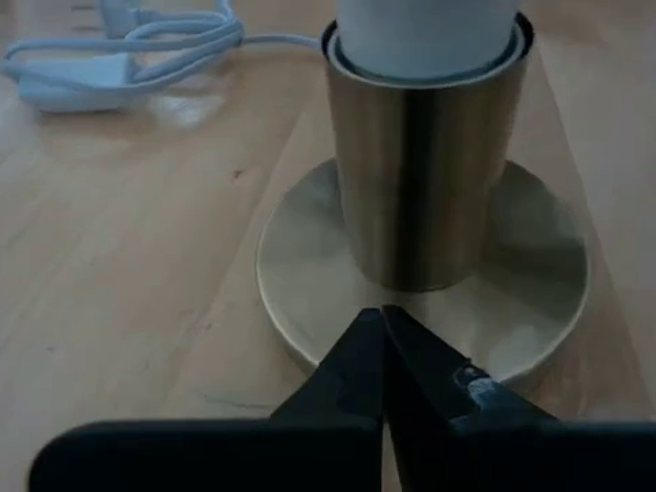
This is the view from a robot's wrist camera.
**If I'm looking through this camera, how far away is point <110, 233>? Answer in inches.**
about 6.6 in

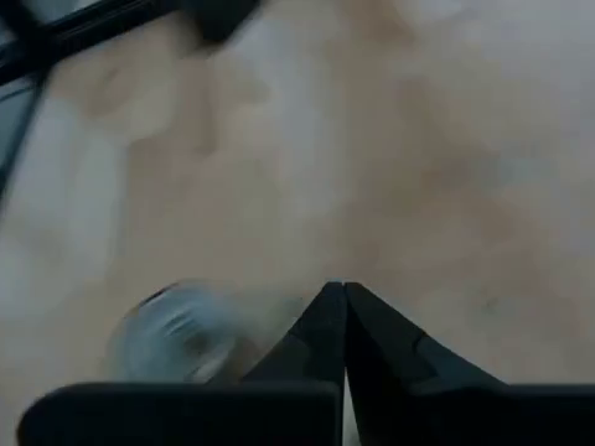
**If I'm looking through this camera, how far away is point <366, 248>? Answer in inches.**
about 8.4 in

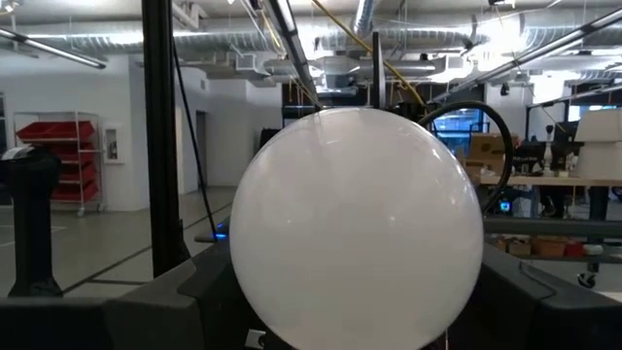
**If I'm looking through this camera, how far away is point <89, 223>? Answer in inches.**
about 185.7 in

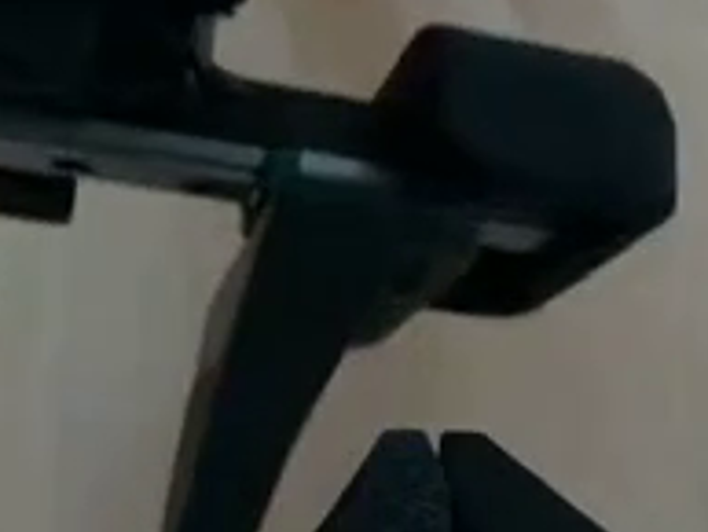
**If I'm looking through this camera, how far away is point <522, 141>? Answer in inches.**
about 6.4 in

